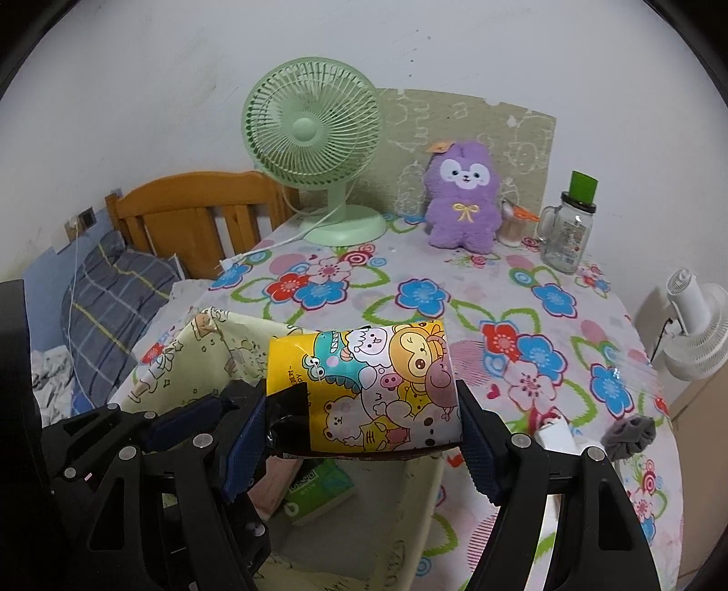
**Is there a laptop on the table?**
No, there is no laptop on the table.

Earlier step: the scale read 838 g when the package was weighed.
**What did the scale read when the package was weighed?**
838 g

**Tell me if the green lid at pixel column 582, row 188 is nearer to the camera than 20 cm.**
no

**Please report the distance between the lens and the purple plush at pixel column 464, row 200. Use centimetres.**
42.4 cm

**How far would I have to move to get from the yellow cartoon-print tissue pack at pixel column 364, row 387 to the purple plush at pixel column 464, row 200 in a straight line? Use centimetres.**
42.8 cm

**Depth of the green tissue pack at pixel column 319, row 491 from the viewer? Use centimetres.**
15.6 cm

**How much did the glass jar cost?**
Can't tell from the photo.

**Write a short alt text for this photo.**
A gripper holds a yellow cartoon-covered package above an open bin beside a table with a floral cover.

